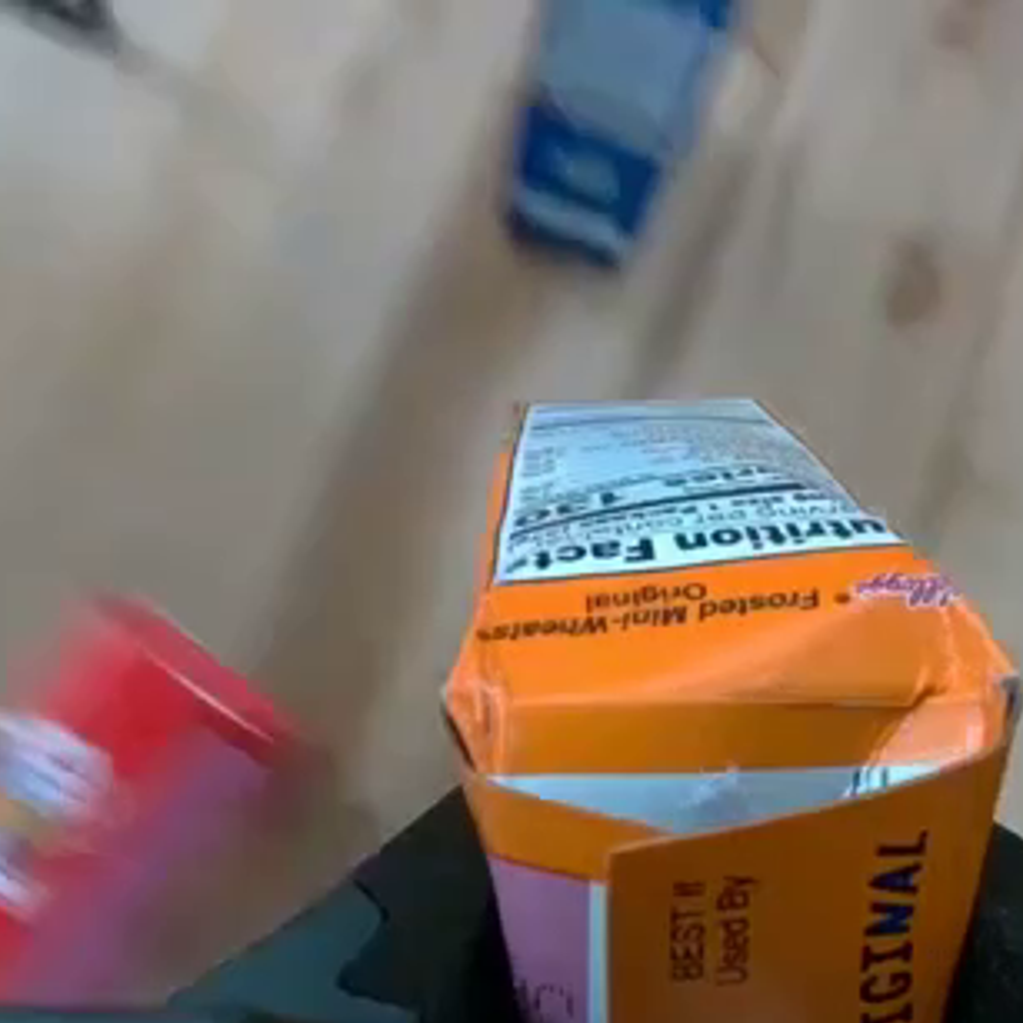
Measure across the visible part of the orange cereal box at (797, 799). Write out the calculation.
True size ≈ 3.2 cm
Endpoints: (471, 799), (994, 799)
Size in pixels = 994 - 471 = 523 px
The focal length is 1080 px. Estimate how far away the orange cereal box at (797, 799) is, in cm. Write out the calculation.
Depth = focal length · true size / size in pixels = 1080 · 3.2 / 523 = 6.6 cm
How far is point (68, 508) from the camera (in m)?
0.304
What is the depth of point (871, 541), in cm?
7.7
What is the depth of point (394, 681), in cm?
31.3
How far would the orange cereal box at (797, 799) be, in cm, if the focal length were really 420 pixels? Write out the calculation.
Depth = focal length · true size / size in pixels = 420 · 3.2 / 523 = 2.6 cm
